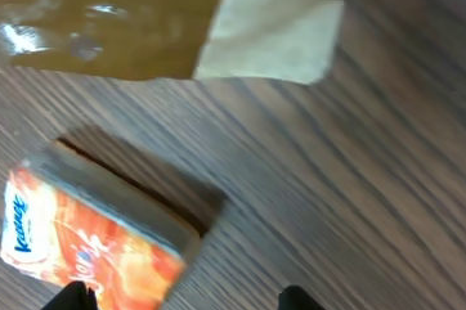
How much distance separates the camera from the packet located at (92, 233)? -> 0.147 meters
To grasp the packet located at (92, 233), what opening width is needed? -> 0.051 meters
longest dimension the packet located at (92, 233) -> 0.073 meters
